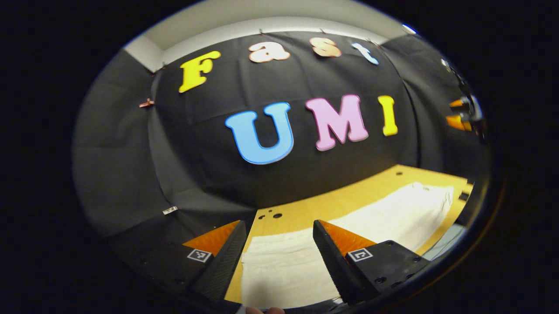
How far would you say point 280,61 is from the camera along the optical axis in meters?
0.619

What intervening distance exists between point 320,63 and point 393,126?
0.700 meters

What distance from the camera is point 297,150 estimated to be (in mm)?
702

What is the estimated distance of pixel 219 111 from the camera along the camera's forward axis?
0.651 m

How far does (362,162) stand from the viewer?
0.760m

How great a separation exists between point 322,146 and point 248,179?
441 millimetres

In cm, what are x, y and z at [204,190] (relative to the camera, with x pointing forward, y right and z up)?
(73.7, -45.0, -21.1)

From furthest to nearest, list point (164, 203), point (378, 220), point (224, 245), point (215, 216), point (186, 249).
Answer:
point (215, 216), point (164, 203), point (378, 220), point (224, 245), point (186, 249)

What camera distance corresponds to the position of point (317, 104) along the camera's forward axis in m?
0.638

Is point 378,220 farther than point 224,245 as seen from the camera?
Yes

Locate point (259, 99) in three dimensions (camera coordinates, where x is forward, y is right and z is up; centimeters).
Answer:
(64.0, -10.2, 34.3)

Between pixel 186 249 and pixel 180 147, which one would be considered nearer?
pixel 186 249

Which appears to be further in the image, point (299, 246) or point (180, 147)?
point (180, 147)

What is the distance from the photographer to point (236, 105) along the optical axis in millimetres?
647

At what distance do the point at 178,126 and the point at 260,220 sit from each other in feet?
2.579

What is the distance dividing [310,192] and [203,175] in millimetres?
636

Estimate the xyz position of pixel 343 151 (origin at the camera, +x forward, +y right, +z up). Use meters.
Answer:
(0.722, 0.357, 0.051)

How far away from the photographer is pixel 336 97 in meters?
0.651

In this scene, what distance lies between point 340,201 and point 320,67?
880mm

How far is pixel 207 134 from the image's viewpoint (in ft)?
2.193

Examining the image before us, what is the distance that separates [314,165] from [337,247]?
26.49 inches

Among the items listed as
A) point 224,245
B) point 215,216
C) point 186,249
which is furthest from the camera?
point 215,216

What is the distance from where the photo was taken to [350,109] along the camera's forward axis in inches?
26.12
